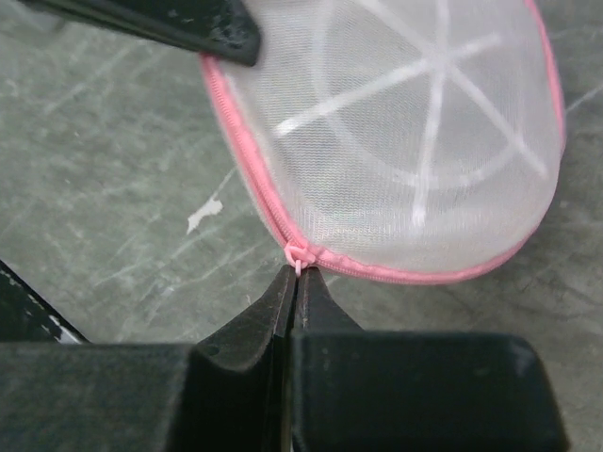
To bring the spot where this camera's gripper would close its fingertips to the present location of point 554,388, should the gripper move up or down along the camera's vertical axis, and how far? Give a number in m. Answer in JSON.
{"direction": "down", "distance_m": 0.073}

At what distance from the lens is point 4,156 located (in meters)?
0.37

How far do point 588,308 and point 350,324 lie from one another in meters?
0.21

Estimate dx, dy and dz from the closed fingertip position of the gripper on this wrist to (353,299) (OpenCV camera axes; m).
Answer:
(0.034, 0.030, 0.114)

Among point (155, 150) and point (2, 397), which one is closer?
point (2, 397)

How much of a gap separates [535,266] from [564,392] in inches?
2.85

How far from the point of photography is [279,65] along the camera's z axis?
0.13 metres

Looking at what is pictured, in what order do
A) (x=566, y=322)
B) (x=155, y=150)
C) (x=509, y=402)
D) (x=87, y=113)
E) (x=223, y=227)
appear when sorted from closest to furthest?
1. (x=509, y=402)
2. (x=566, y=322)
3. (x=223, y=227)
4. (x=155, y=150)
5. (x=87, y=113)

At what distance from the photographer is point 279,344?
3.15 inches

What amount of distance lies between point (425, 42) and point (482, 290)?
0.554 feet

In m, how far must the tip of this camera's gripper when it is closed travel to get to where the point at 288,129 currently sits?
0.05

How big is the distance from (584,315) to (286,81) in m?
0.22

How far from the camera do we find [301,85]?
13.1 cm

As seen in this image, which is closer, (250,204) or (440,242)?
(440,242)

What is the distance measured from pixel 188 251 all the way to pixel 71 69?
0.750ft

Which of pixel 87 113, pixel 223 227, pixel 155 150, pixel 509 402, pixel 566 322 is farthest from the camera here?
pixel 87 113

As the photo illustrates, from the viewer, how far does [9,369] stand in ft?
0.11

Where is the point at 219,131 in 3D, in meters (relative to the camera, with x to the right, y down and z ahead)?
(-0.065, -0.075, 0.327)

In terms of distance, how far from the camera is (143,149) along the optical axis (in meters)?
0.34

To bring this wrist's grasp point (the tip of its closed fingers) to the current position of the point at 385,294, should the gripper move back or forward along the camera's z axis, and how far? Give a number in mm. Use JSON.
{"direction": "forward", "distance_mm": 111}

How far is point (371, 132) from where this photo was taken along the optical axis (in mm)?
129

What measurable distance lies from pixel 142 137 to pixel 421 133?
0.28m

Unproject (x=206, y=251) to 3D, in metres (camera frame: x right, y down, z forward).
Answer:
(-0.068, 0.019, 0.297)

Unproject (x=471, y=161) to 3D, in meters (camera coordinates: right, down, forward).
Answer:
(0.057, -0.022, 0.135)

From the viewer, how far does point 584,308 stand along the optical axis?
0.760 ft

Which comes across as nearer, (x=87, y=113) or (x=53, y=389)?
(x=53, y=389)

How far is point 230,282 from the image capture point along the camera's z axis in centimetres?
28.6
